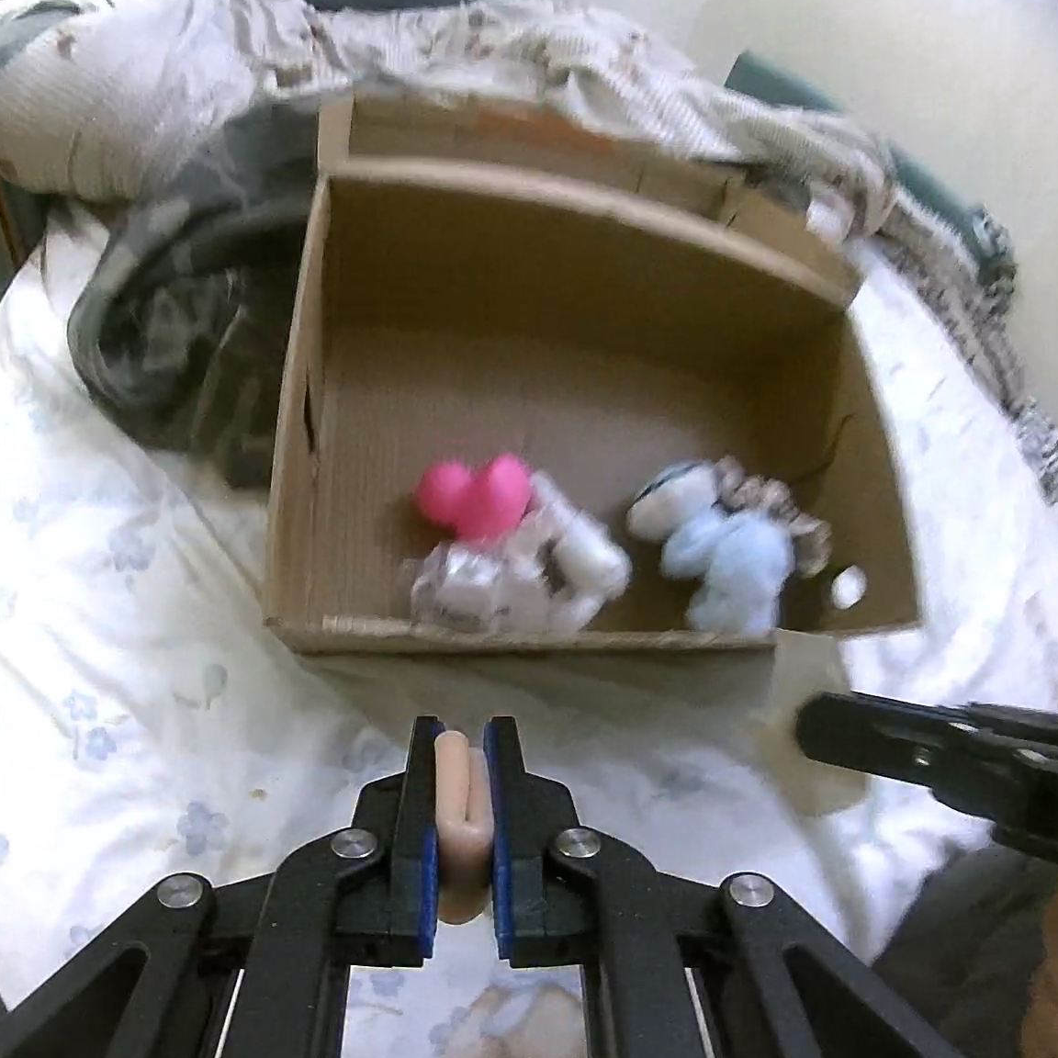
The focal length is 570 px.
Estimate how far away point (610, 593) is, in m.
0.259
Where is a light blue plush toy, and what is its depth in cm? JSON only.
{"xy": [741, 553], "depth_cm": 21.8}
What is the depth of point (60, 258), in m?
0.314
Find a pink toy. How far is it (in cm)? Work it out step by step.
Location: (486, 503)
Opposite edges: (419, 508), (531, 493)
Size in pixels = √((531 − 419)² + (508 − 493)²) = 113 px
Actual size ≈ 4.9 cm
Distance = focal length × actual size ÷ size in pixels = 570 × 4.9 ÷ 113 = 24.7 cm
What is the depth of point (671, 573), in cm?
25.6
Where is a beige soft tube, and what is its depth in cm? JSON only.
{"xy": [466, 815], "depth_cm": 9.1}
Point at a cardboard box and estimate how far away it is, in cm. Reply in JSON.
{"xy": [547, 292], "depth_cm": 26.1}
